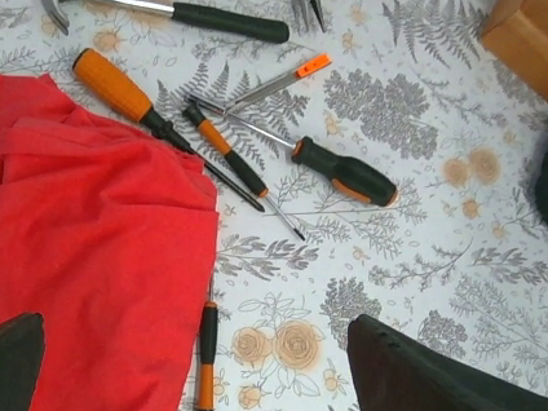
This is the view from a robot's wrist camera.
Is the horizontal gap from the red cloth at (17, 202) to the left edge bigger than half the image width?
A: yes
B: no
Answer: B
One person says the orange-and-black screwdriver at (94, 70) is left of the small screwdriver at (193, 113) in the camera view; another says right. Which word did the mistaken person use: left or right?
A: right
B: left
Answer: A
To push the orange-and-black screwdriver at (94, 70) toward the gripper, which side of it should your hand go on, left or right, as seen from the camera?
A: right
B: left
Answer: B
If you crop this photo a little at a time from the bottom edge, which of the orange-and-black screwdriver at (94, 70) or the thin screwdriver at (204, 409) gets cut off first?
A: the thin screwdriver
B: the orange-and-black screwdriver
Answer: A
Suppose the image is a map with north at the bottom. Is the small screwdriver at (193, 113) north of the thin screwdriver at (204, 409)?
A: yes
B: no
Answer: B
